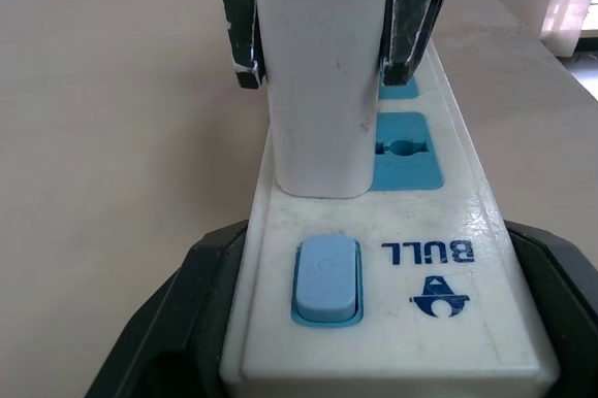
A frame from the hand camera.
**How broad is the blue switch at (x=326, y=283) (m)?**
0.012

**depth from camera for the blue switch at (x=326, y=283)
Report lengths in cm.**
7.5

